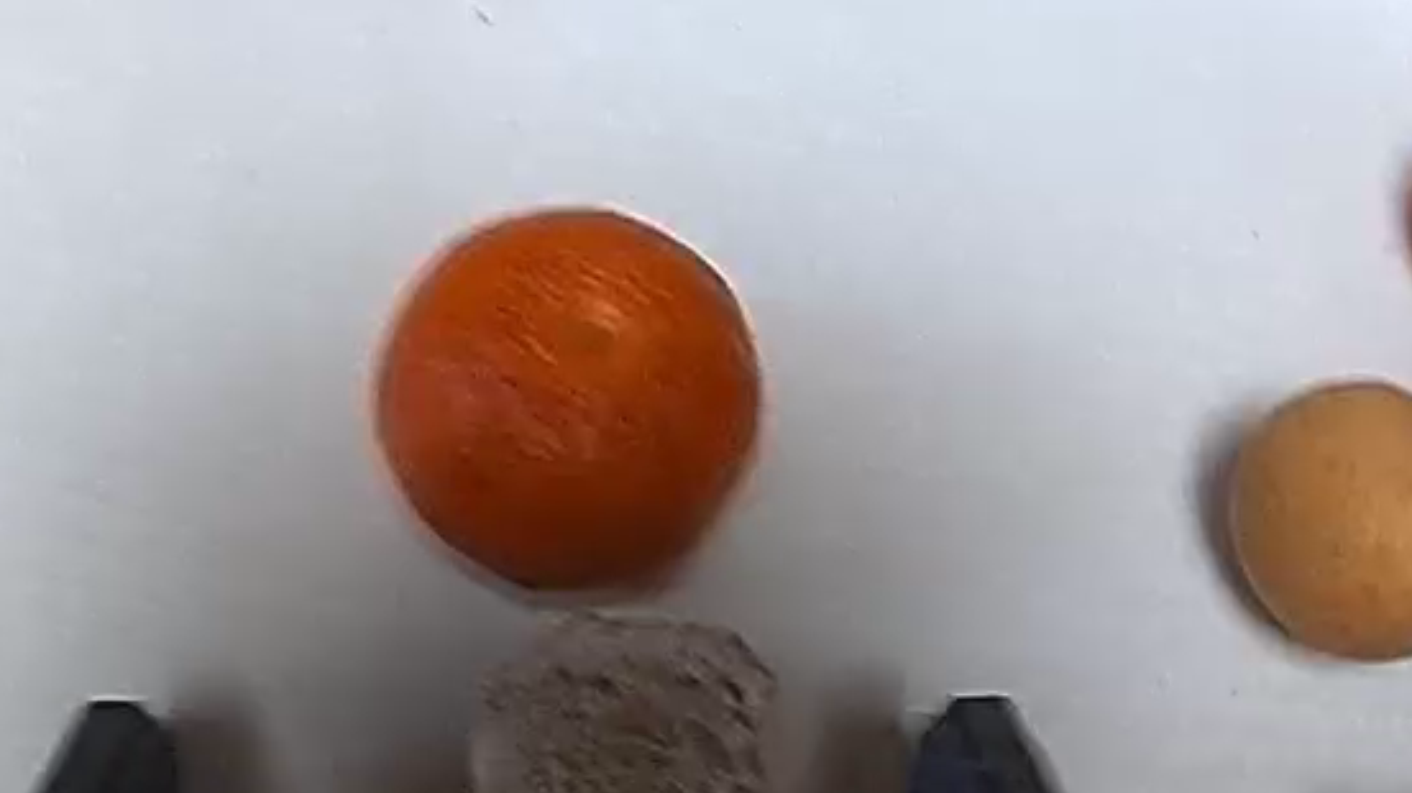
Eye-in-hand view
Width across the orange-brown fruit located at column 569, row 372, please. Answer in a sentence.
The estimated width of the orange-brown fruit located at column 569, row 372 is 1.2 inches.

